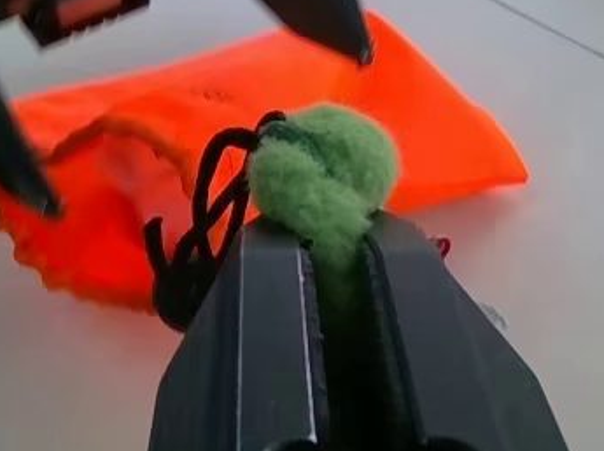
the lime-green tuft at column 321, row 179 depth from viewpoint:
8.6 cm
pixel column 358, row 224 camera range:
8.4 cm
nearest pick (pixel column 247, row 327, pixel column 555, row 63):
Pixel column 247, row 327
